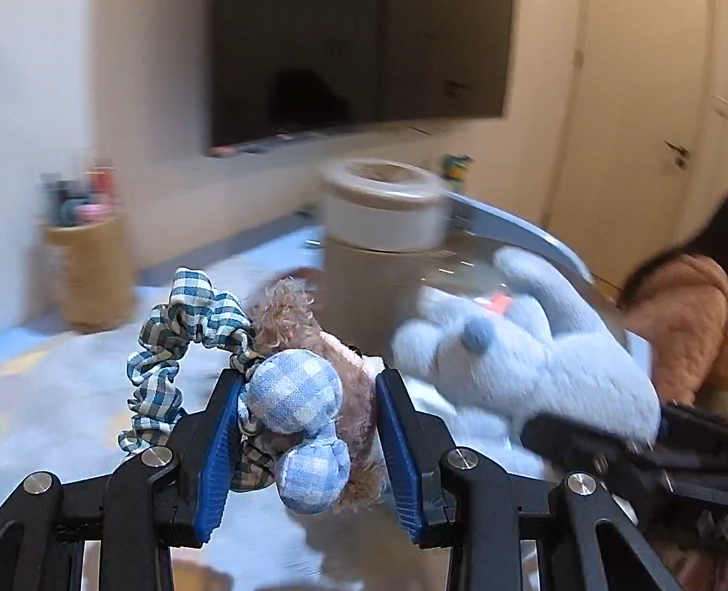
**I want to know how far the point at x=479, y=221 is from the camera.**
Around 0.547 meters.

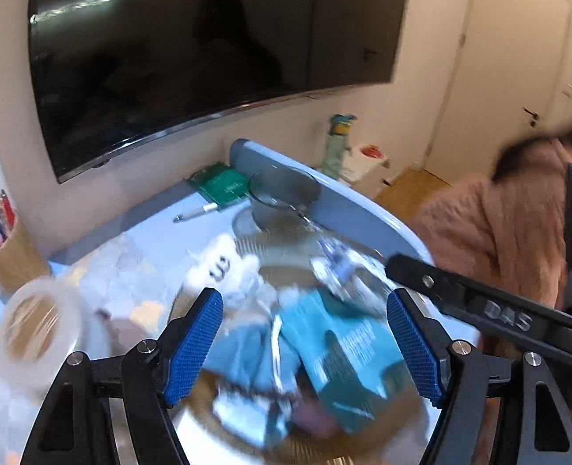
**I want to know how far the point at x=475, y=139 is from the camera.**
Around 1.578 meters.

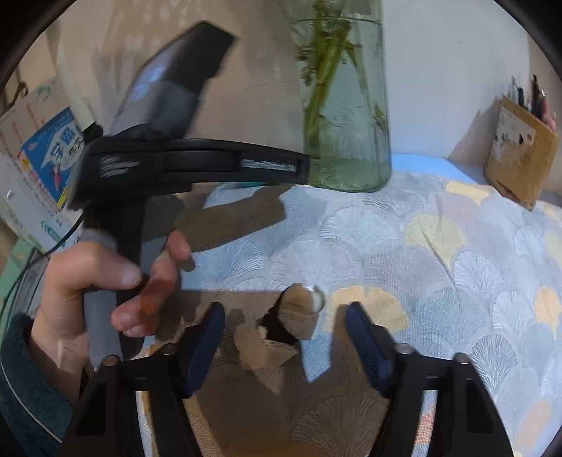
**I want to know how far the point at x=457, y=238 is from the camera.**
Around 0.109 meters.

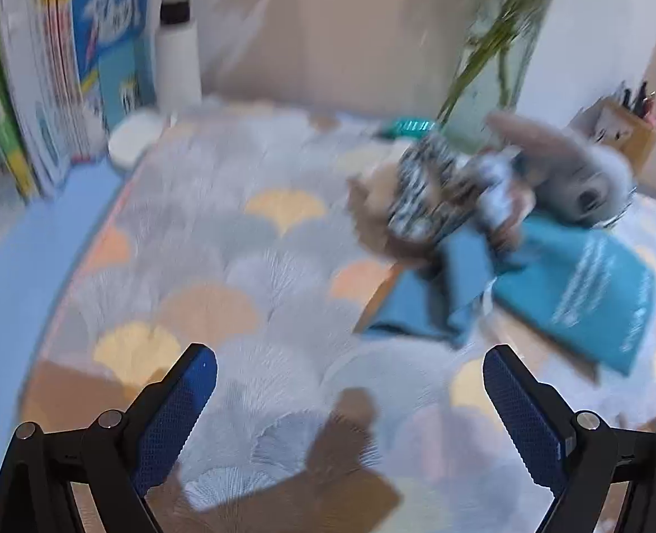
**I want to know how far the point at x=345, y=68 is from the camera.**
Around 0.340 meters.

